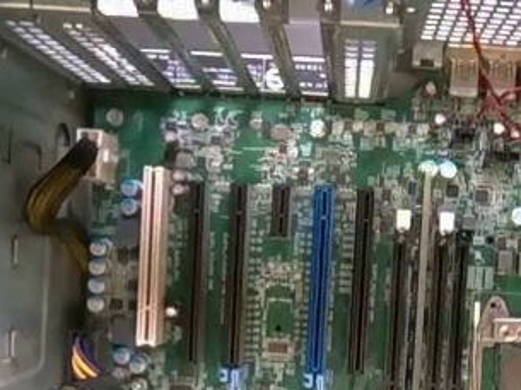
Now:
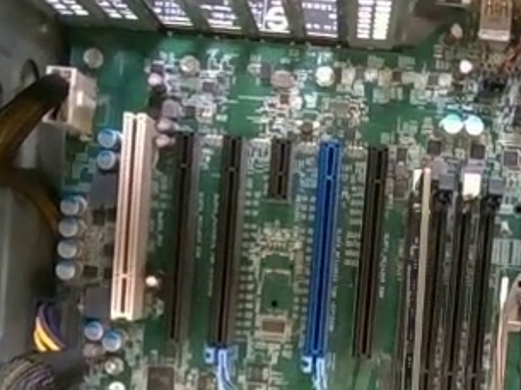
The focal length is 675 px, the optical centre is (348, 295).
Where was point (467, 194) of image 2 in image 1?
[443, 229]
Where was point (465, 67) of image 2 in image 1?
[439, 119]
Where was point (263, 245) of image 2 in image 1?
[267, 277]
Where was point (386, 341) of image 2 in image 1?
[377, 358]
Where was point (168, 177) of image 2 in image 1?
[183, 220]
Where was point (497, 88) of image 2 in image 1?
[468, 137]
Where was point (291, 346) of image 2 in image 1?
[294, 364]
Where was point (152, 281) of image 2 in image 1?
[172, 311]
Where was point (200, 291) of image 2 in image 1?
[213, 319]
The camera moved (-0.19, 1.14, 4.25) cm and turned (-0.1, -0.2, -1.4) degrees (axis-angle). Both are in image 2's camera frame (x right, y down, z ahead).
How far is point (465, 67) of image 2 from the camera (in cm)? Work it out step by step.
Match in image 1: (439, 119)
Lens distortion: small
Corrected for the turn = (439, 119) rotated by (0.1, 0.2, 1.4) degrees = (446, 120)
Shift in y = 120 - 67 = 53 px
Pixels from centre = 120 - 295 = -175 px
Depth = (focal length * move down - pixels from centre * move ahead) / shift = (675 * 1.14 - (-175) * 4.25) / 53 = (769.5 - (-743.75)) / 53 = 1513.25 / 53 = 28.6 cm
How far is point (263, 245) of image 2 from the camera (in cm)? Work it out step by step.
Match in image 1: (267, 277)
Lens distortion: small
Corrected for the turn = (267, 277) rotated by (0.1, 0.2, 1.4) degrees = (270, 274)
Shift in y = 274 - 245 = 29 px
Pixels from centre = 274 - 295 = -21 px
Depth = (focal length * move down - pixels from centre * move ahead) / shift = (675 * 1.14 - (-21) * 4.25) / 29 = (769.5 - (-89.25)) / 29 = 858.75 / 29 = 29.6 cm
